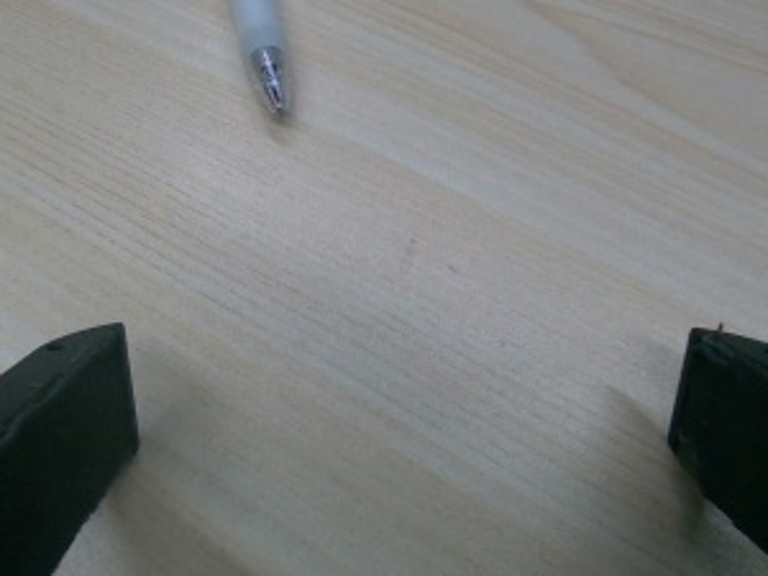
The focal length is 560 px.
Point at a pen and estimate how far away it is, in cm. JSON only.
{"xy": [259, 32], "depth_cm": 13.1}
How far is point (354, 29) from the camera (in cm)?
14.8
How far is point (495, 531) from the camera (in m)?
0.09
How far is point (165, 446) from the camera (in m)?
0.10
